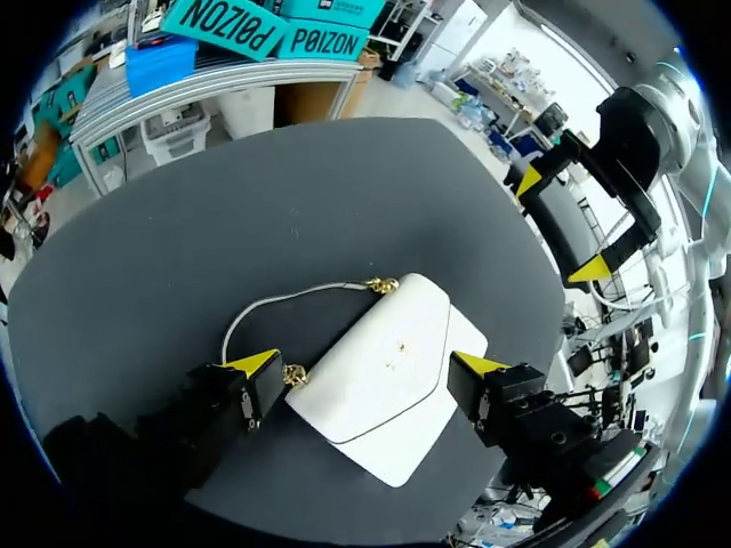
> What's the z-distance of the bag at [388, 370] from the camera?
The depth is 8.2 in.
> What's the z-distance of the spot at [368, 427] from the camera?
The depth is 7.0 in.
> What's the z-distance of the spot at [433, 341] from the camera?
The depth is 9.4 in.
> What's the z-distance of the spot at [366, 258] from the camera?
The depth is 12.3 in.
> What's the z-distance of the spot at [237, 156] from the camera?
The depth is 11.6 in.
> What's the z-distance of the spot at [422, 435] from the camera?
The depth is 7.5 in.
